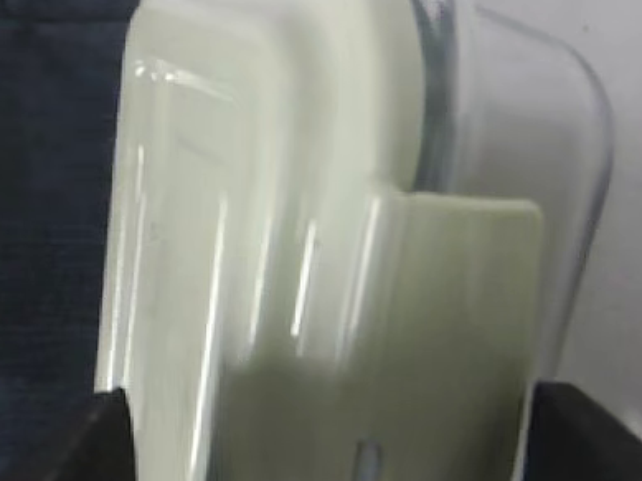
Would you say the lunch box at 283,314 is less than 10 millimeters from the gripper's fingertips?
No
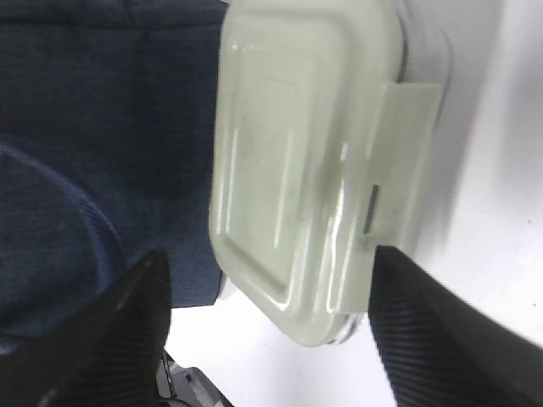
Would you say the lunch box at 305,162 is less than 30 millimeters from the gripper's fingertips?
No
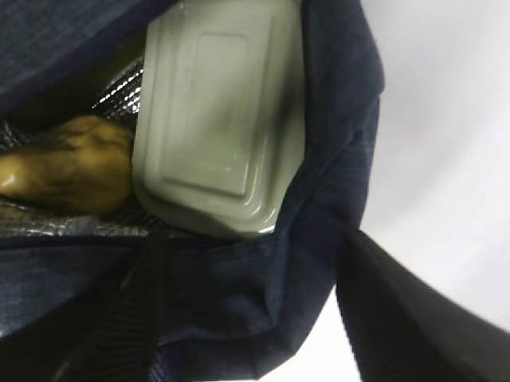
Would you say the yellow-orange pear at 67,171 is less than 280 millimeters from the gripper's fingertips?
Yes
